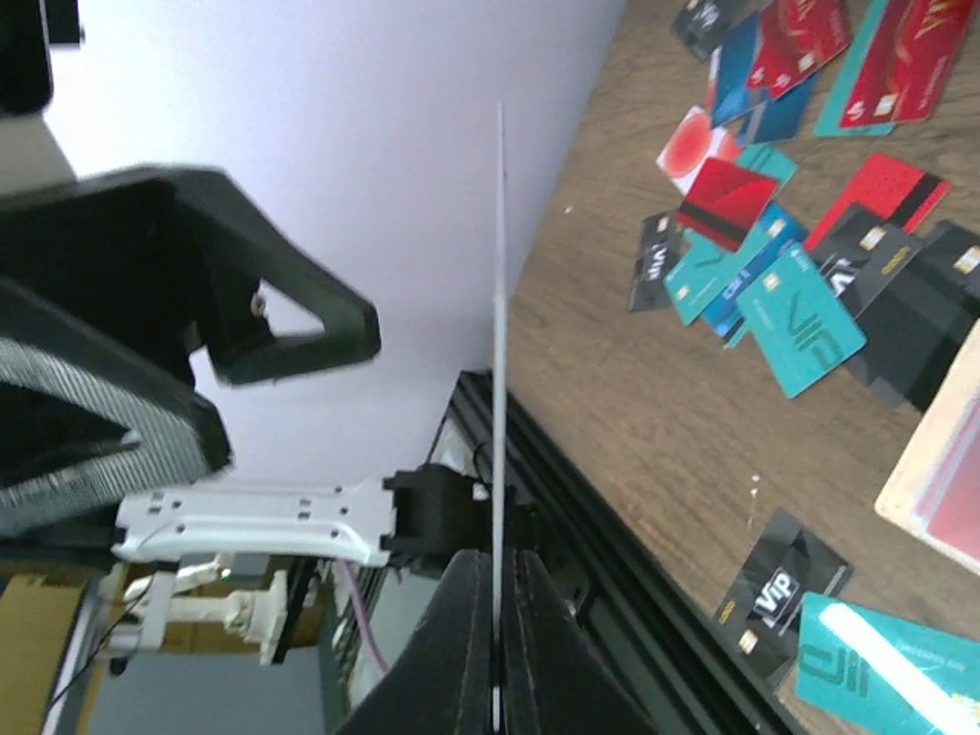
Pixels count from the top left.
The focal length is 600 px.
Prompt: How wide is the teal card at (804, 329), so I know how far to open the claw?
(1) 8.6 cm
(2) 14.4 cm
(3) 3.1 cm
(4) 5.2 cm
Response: 4

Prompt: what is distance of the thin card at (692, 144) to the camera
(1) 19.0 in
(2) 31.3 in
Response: 1

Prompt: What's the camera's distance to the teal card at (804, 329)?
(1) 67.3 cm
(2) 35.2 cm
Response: 2

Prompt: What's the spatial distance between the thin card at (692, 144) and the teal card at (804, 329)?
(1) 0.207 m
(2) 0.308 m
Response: 1

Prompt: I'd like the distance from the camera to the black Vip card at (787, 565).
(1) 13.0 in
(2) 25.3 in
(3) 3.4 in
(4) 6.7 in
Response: 1

